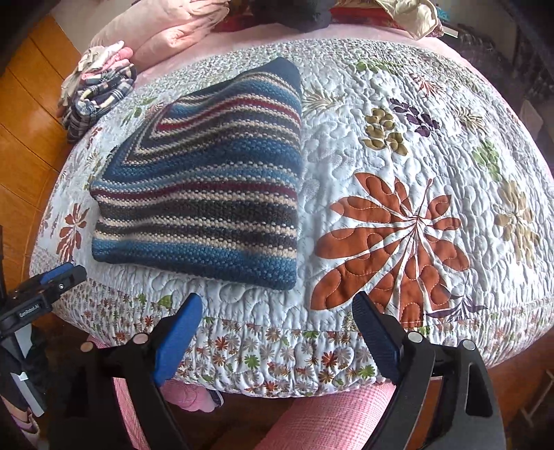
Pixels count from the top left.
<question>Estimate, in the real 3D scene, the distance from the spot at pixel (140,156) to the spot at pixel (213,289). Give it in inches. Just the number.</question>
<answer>7.1</answer>
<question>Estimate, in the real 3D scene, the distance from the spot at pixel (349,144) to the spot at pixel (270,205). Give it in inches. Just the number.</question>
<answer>4.9</answer>
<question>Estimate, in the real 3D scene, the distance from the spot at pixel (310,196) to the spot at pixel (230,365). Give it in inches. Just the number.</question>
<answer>6.5</answer>
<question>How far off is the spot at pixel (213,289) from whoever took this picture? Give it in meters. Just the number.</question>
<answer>0.180</answer>
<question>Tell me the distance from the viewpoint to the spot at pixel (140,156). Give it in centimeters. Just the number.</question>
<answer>20.3</answer>
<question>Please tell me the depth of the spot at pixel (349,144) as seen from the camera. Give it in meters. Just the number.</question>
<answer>0.205</answer>
